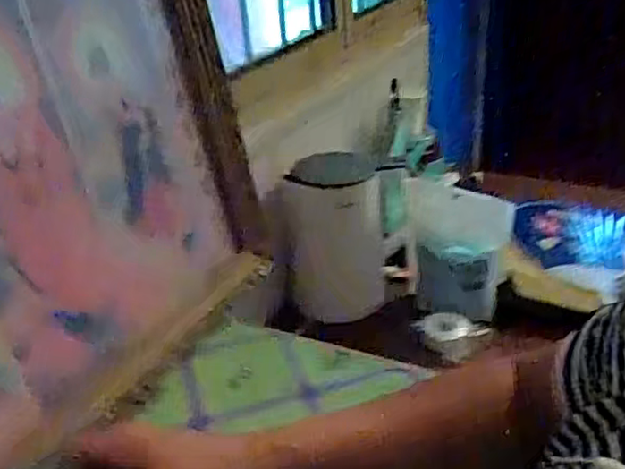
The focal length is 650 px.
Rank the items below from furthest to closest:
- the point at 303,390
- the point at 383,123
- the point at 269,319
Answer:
the point at 383,123 → the point at 269,319 → the point at 303,390

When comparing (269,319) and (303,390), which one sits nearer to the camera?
(303,390)

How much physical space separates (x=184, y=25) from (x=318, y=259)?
0.437 m

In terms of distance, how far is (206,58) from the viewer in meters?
0.775

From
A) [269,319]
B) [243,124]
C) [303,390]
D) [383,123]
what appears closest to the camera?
[303,390]

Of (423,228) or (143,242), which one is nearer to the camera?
(143,242)

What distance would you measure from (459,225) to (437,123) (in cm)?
68.6

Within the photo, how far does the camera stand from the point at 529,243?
3.547 ft

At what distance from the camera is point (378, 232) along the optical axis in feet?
3.402

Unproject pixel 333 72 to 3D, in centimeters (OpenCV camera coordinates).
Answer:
(3.6, -28.2, 113.8)

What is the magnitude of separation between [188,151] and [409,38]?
2.793ft

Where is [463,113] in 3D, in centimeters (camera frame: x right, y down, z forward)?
(41.0, -32.9, 176.2)

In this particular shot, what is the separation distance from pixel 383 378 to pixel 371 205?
396 millimetres

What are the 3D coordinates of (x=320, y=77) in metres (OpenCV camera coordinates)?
(0.014, -0.262, 1.092)

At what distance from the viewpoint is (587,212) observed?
3.878 feet

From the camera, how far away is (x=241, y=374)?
66.6cm

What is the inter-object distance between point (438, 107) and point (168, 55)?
111.4 cm

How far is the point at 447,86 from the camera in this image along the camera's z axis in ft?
5.532

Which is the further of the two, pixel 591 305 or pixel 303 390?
pixel 591 305

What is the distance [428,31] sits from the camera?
1538mm

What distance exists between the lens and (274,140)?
1.033 m

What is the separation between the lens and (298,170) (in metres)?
0.978

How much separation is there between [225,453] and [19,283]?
283 mm
